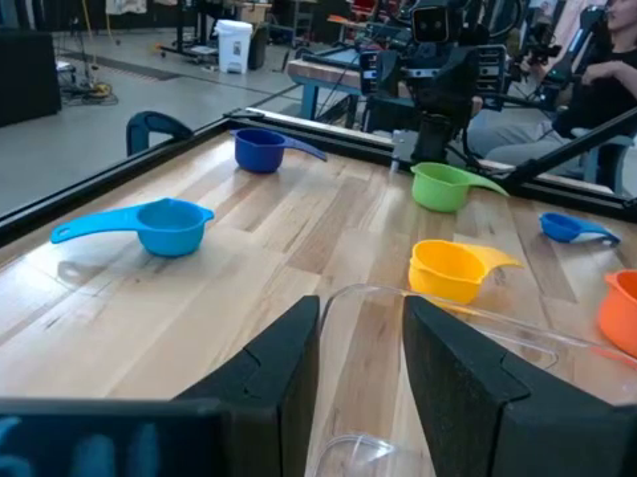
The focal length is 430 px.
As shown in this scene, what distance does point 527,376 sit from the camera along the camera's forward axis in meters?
0.065

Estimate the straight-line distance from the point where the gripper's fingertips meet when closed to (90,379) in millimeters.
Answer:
247

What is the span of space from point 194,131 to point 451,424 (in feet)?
2.277

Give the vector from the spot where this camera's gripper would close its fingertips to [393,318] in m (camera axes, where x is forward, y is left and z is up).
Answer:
(0.272, -0.054, -0.051)

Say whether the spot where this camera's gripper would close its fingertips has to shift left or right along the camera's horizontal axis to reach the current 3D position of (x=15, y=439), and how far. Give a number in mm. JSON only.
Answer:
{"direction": "left", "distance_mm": 38}

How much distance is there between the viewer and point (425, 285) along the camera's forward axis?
0.407 metres

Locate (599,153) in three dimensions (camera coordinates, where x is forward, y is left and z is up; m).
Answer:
(2.053, -1.369, 0.417)

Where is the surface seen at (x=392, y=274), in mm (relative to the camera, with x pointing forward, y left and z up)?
(443, -76, -38)

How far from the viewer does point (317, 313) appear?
0.326 ft

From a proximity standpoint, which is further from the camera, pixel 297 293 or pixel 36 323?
pixel 297 293

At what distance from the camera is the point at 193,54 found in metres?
5.551

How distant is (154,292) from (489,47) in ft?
1.481

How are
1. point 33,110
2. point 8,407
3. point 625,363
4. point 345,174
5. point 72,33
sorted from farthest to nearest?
point 72,33, point 33,110, point 345,174, point 625,363, point 8,407

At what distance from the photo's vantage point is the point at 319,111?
6.314 ft

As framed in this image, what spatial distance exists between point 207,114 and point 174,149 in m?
3.422

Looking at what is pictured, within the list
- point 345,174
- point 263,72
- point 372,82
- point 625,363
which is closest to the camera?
point 625,363

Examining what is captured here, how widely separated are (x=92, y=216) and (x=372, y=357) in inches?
11.05

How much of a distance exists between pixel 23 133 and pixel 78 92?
0.929 m

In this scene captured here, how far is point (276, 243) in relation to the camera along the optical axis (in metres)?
0.467

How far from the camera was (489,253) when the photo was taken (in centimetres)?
43.3

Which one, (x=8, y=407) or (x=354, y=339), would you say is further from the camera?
(x=354, y=339)

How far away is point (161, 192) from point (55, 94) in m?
3.335

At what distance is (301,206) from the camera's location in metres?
0.557

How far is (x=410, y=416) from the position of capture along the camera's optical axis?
11.43 inches

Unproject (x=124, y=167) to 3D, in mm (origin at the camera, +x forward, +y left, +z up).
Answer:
(545, 244, 89)

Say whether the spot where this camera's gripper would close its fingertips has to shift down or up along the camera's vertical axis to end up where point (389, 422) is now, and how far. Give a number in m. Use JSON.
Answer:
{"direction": "down", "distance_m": 0.103}

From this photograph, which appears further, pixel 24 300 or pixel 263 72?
pixel 263 72
